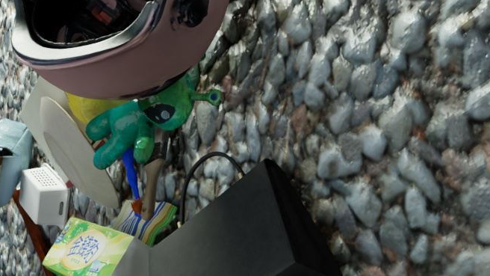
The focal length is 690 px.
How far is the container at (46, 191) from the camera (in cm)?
119.1
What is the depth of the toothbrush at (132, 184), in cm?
88.1
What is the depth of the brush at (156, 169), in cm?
82.4
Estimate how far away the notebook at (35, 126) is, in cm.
105.4
